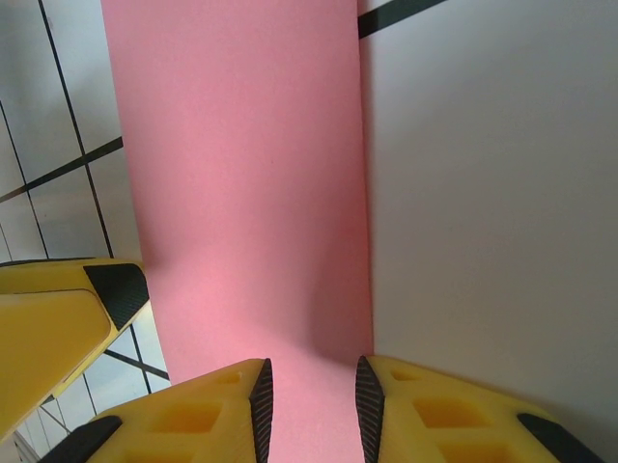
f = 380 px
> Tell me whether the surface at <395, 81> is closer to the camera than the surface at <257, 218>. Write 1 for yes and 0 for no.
1
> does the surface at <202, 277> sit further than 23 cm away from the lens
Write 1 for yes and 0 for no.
0
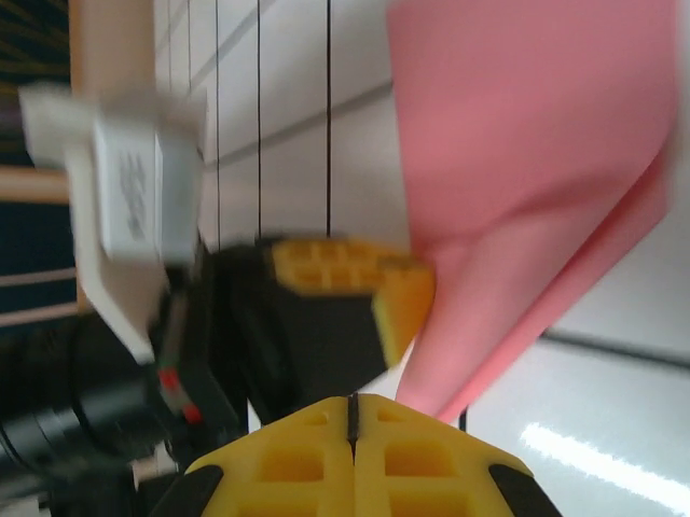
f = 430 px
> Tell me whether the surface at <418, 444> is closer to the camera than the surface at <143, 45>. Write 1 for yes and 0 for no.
1
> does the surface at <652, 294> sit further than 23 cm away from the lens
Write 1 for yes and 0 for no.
0
